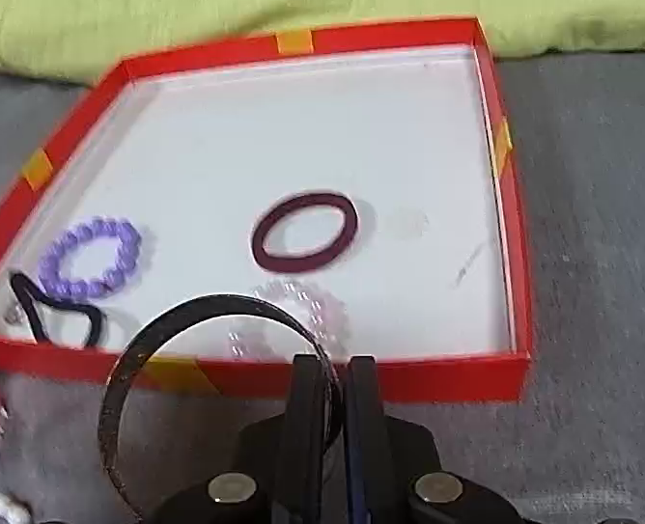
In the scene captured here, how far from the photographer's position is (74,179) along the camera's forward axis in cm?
34.6

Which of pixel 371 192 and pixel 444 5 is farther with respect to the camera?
pixel 444 5

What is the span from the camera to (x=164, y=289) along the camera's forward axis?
10.35 inches

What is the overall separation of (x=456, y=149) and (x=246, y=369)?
170mm

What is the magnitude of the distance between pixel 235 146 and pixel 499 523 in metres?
0.296

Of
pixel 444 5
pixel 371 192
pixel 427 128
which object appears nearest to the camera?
pixel 371 192

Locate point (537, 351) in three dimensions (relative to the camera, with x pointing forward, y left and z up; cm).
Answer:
(21.5, -8.2, -3.5)

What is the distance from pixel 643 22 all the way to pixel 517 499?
1.077ft

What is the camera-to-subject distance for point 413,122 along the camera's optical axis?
1.072 ft

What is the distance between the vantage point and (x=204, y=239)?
0.929 ft

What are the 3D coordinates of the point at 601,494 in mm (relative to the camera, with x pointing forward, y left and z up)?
(170, -91, -78)

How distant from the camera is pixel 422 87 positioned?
1.154 feet

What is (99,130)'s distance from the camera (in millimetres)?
383

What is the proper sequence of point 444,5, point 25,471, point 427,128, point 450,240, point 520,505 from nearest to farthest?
1. point 520,505
2. point 25,471
3. point 450,240
4. point 427,128
5. point 444,5

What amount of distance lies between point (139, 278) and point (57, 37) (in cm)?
26.2

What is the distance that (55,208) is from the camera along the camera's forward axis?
32.5 centimetres

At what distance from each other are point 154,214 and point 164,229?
0.053ft

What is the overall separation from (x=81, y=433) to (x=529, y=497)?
17.1 cm

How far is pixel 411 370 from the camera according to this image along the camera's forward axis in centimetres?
19.3

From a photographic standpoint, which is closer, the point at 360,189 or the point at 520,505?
the point at 520,505

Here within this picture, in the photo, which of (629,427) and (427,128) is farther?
(427,128)

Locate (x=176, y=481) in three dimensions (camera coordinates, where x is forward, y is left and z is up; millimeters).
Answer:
(199, 52, -80)

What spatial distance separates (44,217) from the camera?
0.321 meters
